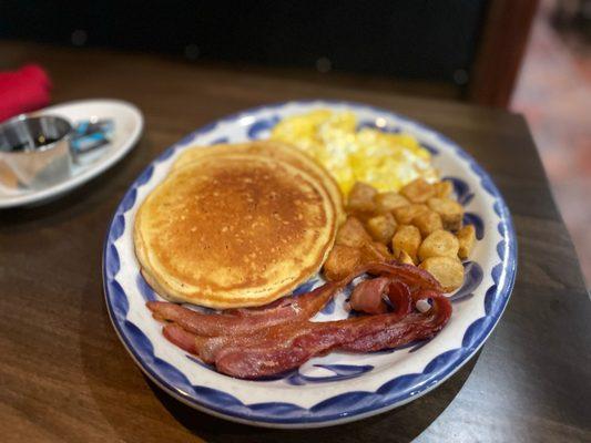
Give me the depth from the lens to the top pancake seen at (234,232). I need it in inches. 18.9 in
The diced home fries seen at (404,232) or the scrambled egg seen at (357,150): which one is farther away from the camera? the scrambled egg
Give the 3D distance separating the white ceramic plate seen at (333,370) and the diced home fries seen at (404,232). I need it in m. 0.121 m
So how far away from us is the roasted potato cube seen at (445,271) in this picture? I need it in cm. 45.5 cm
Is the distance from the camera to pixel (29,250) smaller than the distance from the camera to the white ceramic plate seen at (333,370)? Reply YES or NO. NO
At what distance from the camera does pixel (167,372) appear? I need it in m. 0.398 m
